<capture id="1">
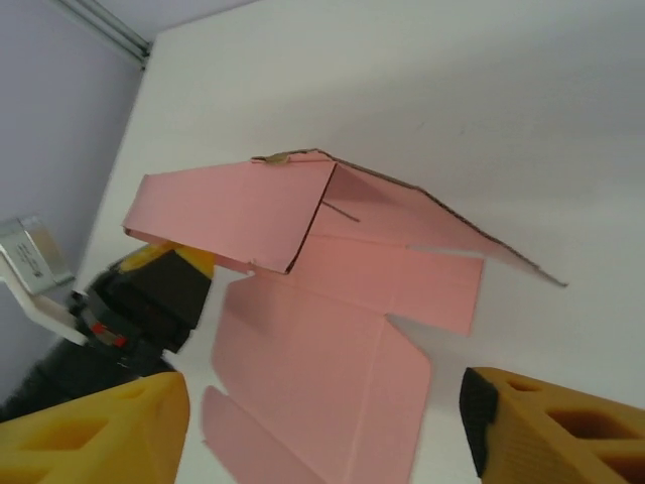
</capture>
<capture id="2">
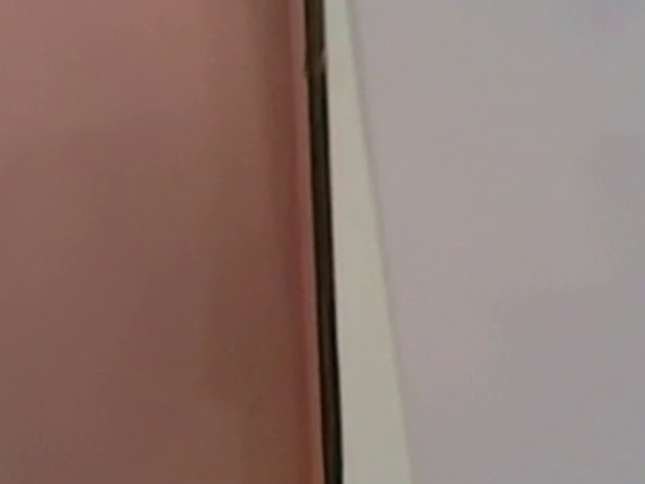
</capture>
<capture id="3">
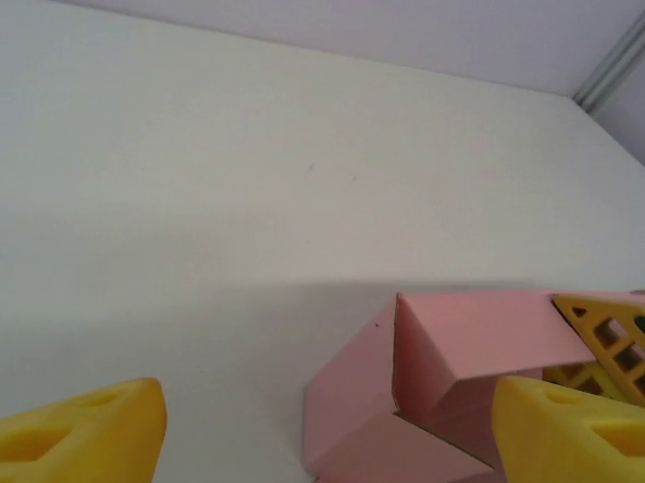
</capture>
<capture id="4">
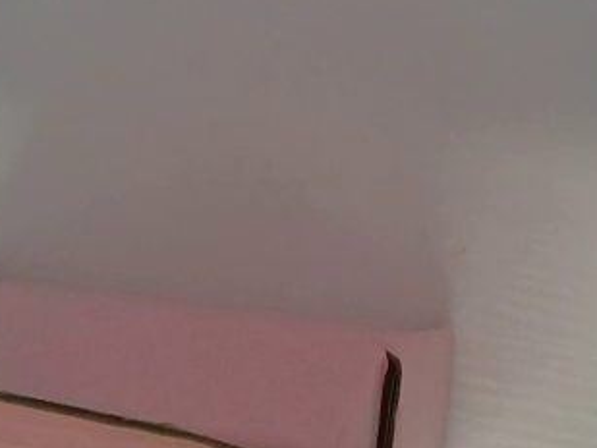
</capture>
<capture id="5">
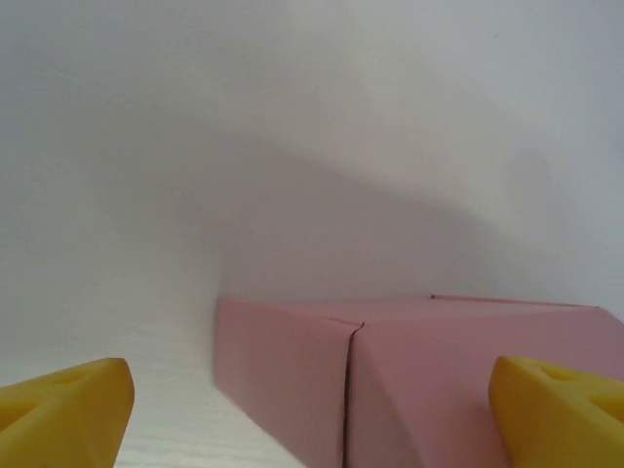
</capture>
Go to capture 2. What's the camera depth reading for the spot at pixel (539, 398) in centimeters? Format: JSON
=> {"result_cm": 40.2}
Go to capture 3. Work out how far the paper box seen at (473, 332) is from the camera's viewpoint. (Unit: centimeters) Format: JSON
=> {"result_cm": 16.0}
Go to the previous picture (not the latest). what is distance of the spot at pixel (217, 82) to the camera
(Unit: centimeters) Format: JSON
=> {"result_cm": 21.5}
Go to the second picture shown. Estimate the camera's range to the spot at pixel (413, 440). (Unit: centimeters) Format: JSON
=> {"result_cm": 45.1}
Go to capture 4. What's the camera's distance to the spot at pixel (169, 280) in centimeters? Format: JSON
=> {"result_cm": 21.9}
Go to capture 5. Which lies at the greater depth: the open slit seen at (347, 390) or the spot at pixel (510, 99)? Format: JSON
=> {"result": "spot at pixel (510, 99)"}
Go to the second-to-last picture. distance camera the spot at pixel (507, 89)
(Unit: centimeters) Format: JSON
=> {"result_cm": 19.3}
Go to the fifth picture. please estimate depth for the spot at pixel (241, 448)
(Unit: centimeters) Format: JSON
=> {"result_cm": 18.5}
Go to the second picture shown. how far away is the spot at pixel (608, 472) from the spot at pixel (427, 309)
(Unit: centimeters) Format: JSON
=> {"result_cm": 12.2}
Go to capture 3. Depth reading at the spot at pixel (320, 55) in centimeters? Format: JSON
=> {"result_cm": 51.9}
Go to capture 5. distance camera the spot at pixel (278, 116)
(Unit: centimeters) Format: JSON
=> {"result_cm": 20.5}
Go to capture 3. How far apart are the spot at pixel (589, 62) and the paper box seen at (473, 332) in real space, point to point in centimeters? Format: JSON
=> {"result_cm": 72.3}
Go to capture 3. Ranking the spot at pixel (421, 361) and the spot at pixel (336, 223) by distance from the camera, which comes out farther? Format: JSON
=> {"result": "spot at pixel (336, 223)"}
